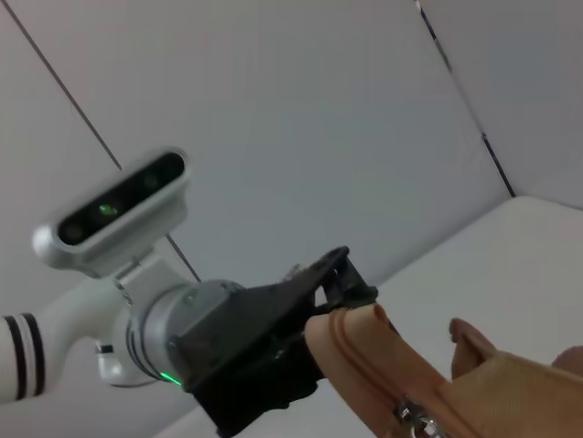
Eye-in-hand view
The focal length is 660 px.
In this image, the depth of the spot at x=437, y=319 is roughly 0.731m.
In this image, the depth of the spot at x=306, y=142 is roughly 0.825m.
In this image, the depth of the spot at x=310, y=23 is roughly 0.796m.
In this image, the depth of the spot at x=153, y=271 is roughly 0.368m.
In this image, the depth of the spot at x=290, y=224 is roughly 0.844m.
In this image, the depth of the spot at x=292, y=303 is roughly 0.274m.
